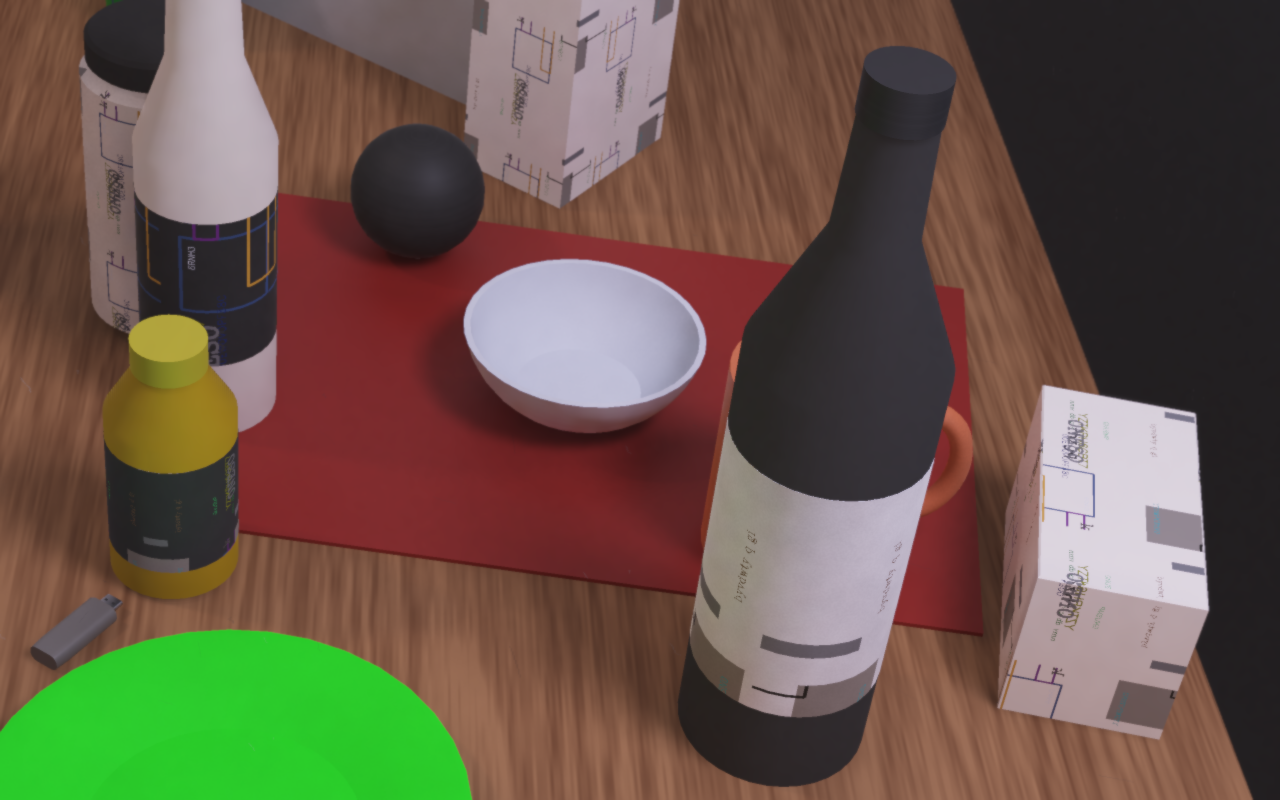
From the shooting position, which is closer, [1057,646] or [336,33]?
[1057,646]

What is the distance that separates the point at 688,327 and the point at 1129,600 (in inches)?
10.42

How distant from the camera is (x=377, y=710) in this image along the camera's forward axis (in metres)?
0.845

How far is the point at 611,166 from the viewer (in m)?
1.182

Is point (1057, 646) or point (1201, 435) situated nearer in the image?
point (1057, 646)

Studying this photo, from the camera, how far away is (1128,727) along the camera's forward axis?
89.7cm

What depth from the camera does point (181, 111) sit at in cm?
88.2

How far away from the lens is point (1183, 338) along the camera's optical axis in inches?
62.54

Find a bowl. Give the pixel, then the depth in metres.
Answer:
[583,343], 1.051 metres

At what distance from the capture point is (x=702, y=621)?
0.836 m

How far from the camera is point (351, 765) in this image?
0.833m

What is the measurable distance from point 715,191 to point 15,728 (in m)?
0.516

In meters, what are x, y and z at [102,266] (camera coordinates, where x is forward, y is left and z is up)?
(1.003, 0.247, 0.061)

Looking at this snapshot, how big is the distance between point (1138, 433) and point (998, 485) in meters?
0.097

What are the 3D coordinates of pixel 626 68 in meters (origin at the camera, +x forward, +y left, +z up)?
(1.147, 0.007, 0.174)

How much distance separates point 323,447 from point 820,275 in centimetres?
32.4

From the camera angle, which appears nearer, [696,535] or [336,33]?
[696,535]

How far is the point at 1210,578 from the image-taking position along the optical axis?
1521 millimetres

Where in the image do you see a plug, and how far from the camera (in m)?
(76,631), 0.868 m
